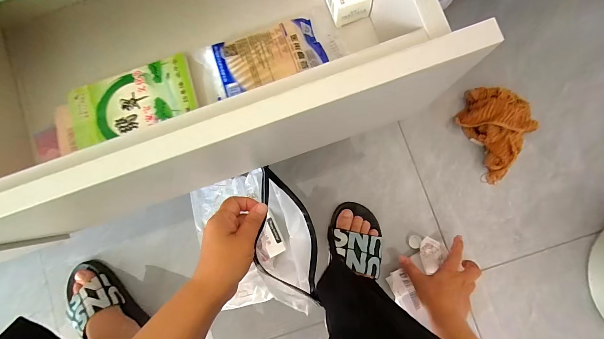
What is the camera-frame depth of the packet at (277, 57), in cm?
29.6
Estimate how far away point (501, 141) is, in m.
0.53
